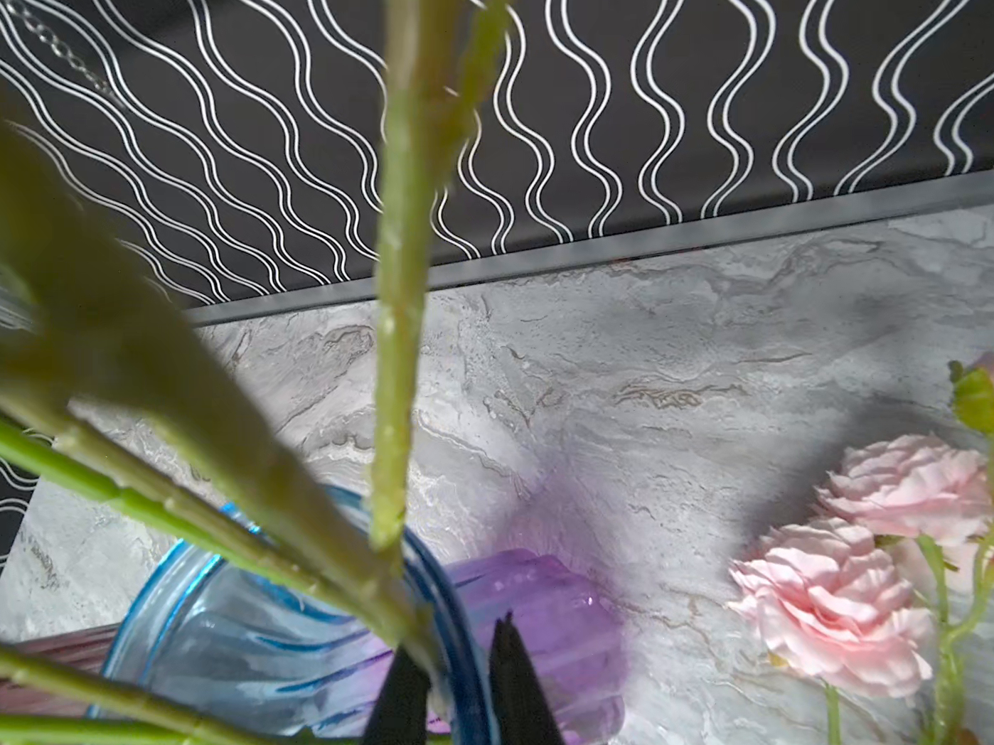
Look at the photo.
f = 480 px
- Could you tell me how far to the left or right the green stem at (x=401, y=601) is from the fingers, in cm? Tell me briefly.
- 1.3 cm left or so.
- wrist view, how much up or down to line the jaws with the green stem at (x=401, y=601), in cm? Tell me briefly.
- A correction of 1.2 cm up.
